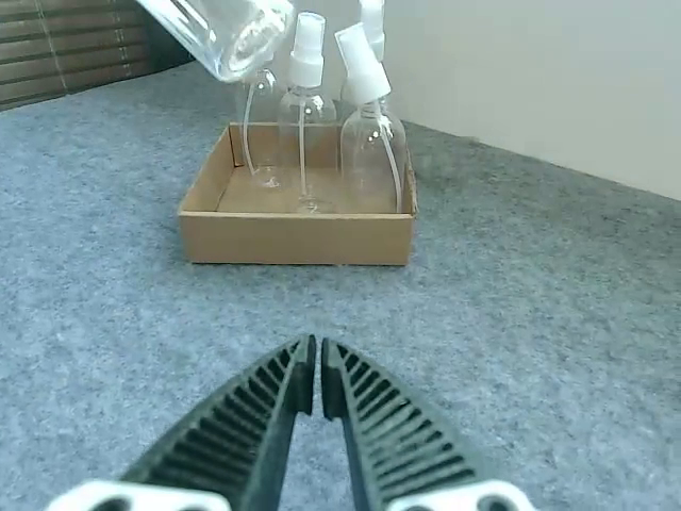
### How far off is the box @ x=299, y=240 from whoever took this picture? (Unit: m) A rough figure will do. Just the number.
0.31

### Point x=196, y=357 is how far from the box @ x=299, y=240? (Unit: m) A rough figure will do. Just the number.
0.10

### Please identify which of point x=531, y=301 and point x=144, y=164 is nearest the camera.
point x=531, y=301

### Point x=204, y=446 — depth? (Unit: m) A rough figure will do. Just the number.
0.09

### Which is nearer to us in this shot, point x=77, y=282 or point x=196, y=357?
point x=196, y=357

